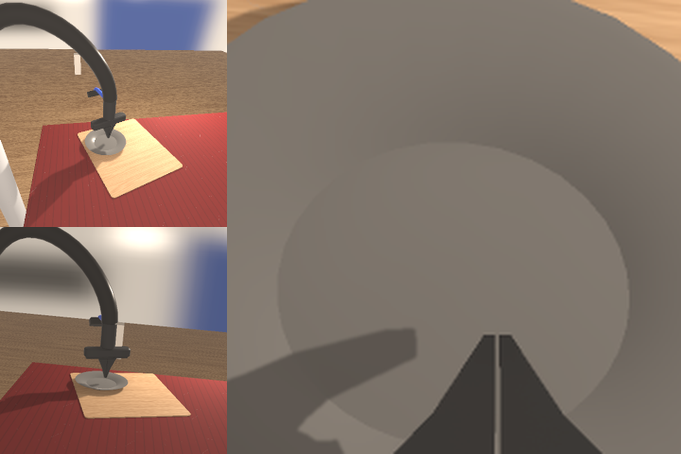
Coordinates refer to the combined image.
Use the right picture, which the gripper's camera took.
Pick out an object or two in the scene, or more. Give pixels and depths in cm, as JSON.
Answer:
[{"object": "plate", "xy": [439, 232], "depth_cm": 17.4}]

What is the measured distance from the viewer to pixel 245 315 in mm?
182

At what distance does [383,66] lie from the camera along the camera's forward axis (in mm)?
151

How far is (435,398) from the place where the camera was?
0.195 m

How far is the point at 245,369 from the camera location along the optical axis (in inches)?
7.36

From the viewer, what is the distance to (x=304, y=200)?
17.2 cm

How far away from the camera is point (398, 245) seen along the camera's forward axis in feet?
0.578

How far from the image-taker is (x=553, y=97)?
0.500 feet

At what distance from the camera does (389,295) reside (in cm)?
18.2
